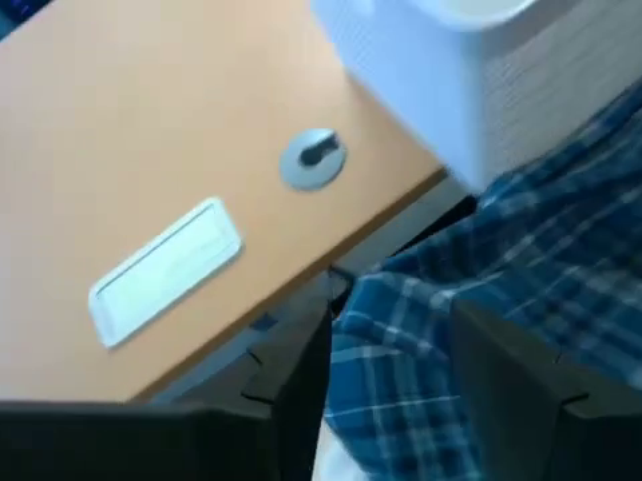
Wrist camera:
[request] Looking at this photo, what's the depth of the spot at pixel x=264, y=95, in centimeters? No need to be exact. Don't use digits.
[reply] fifty-four centimetres
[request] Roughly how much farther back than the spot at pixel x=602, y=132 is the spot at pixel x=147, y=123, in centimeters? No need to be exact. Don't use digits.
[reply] twenty-nine centimetres
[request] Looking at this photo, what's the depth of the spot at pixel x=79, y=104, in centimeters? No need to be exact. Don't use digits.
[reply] sixty-eight centimetres
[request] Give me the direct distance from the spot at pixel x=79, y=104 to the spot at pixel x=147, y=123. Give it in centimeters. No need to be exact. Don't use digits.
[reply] sixteen centimetres
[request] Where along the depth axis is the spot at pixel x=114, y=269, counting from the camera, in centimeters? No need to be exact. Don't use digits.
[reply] fifty-three centimetres
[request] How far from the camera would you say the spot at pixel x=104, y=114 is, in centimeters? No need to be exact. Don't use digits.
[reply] sixty-five centimetres
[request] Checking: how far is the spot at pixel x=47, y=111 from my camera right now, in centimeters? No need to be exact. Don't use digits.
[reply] seventy centimetres
